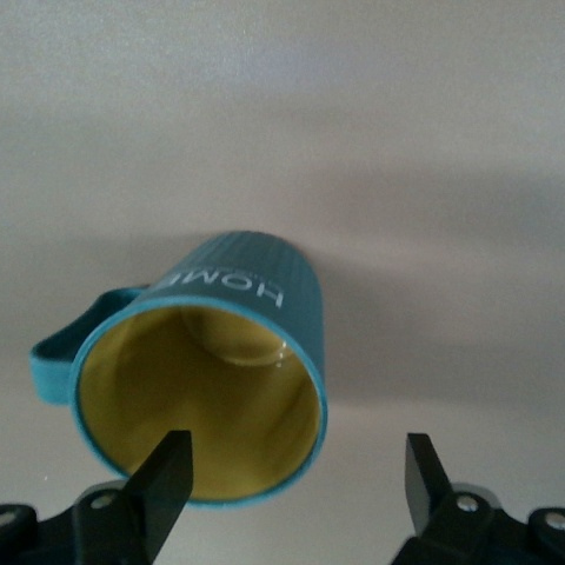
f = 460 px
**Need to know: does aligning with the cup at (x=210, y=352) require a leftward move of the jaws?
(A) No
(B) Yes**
B

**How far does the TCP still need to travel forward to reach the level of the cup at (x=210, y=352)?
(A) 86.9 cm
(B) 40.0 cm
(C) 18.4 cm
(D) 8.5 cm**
D

